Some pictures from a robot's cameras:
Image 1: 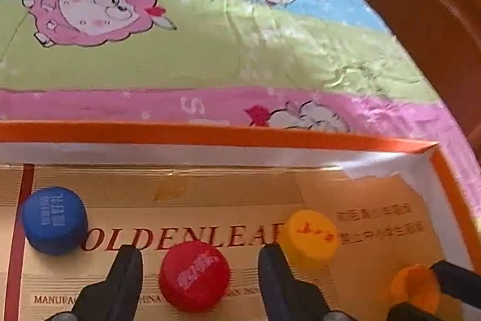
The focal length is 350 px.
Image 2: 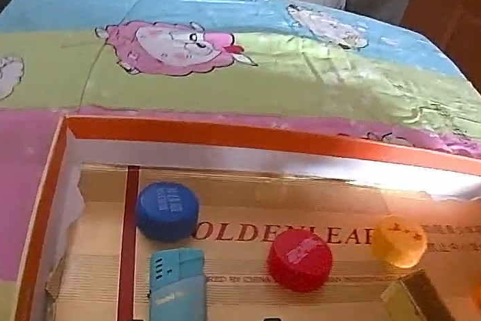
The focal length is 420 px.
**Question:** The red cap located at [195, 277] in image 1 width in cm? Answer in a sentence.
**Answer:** Edge to edge, the red cap located at [195, 277] in image 1 spans 3.0 cm.

